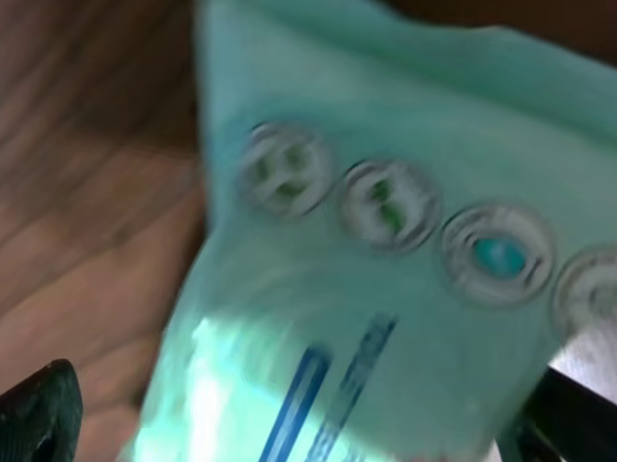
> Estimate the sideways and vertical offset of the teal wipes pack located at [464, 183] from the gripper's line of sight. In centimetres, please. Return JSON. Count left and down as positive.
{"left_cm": -3.0, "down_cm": -4.5}
